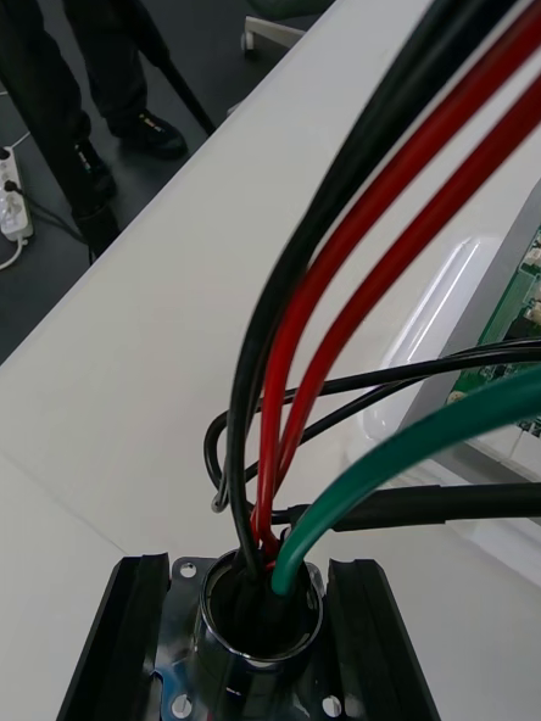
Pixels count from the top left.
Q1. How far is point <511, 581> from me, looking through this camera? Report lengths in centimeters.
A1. Approximately 29.7 centimeters.

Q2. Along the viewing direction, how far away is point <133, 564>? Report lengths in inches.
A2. Approximately 3.6 inches.

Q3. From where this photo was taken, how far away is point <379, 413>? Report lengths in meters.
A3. Approximately 0.242 meters.

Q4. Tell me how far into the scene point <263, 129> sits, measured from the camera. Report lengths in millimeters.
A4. Approximately 454 millimeters.

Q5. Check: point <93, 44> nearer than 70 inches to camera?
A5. Yep.

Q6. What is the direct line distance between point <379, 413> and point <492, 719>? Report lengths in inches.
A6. Approximately 7.7 inches.

